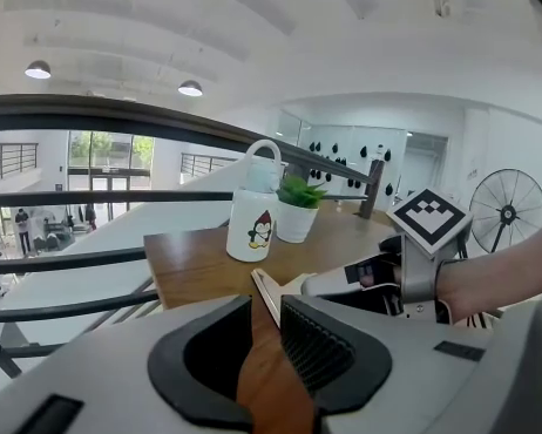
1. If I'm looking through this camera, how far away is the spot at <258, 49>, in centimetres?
Around 319.4 cm
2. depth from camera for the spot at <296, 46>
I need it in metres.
Around 2.594 m
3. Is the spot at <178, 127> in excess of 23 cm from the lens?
Yep
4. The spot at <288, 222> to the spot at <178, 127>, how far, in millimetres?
Around 391 mm
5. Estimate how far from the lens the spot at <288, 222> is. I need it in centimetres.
Around 43.1 cm
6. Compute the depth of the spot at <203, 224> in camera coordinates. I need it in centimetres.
Around 216.5 cm
